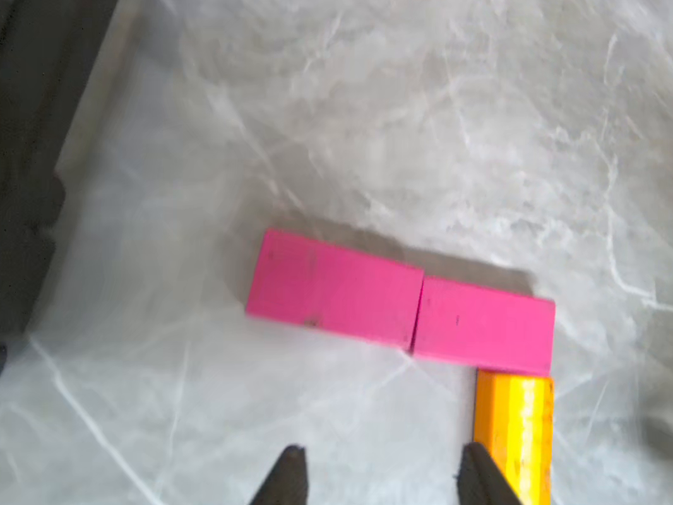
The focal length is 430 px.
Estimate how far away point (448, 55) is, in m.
0.188
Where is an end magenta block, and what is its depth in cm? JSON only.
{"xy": [319, 286], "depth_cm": 14.8}
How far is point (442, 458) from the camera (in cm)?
17.1
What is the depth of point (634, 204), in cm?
21.1
